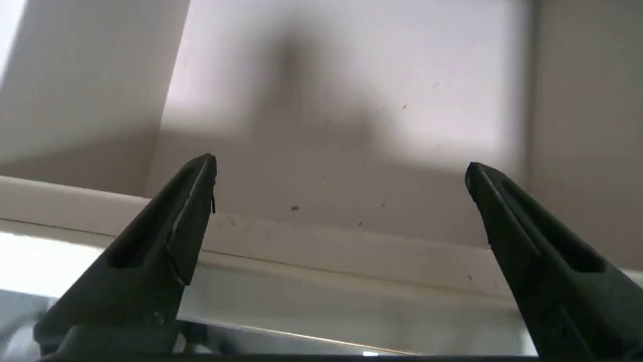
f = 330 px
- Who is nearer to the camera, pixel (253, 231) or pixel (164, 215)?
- Pixel (164, 215)
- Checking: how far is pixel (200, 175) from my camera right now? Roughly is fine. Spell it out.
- Eleven centimetres
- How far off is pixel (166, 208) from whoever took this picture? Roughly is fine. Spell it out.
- Ten centimetres
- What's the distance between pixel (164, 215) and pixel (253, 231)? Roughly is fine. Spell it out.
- Four centimetres
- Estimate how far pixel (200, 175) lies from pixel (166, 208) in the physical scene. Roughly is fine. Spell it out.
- Two centimetres
